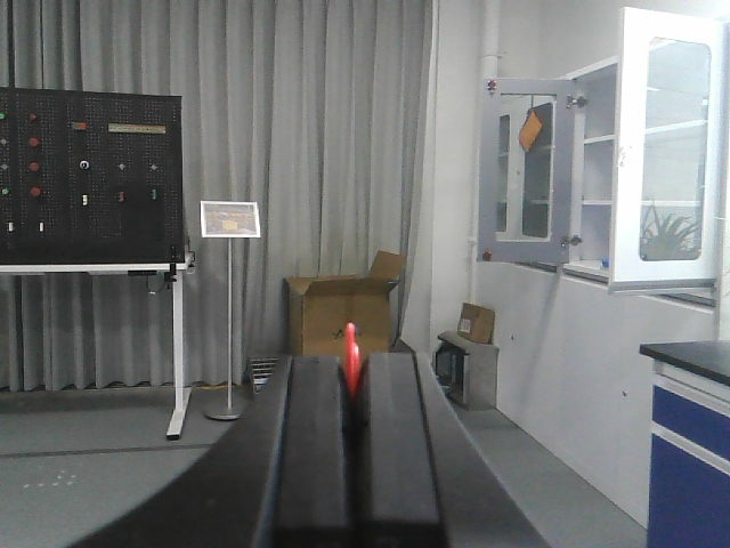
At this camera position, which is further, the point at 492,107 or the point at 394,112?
the point at 394,112

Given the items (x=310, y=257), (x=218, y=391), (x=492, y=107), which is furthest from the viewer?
(x=310, y=257)

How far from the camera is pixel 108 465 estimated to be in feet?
7.938

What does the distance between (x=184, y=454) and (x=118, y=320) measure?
107.4cm

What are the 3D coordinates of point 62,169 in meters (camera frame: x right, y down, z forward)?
(-1.311, -0.364, 2.571)

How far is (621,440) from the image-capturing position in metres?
2.199

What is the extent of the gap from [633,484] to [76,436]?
2419 mm

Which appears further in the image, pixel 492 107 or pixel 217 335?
pixel 217 335

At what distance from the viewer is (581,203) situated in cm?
253.6

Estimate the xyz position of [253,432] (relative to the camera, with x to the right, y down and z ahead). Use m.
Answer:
(-0.015, 0.028, 0.086)

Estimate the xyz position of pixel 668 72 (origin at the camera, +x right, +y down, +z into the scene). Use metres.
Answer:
(0.916, -0.513, 1.642)

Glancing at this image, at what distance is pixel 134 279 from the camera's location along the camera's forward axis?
3267 millimetres

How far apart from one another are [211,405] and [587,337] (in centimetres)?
195.2

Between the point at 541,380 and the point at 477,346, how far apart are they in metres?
0.465

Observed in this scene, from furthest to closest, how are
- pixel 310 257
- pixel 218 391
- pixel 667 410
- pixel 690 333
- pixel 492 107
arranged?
pixel 310 257
pixel 218 391
pixel 492 107
pixel 690 333
pixel 667 410

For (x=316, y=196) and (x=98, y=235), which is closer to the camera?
(x=98, y=235)

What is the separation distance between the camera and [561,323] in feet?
8.482

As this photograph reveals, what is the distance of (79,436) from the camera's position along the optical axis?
8.811 feet

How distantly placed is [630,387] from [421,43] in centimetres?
236.5

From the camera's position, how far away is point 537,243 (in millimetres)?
2544

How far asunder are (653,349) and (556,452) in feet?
3.941

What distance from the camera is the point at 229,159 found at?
132.08 inches

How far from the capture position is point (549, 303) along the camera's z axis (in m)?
2.682
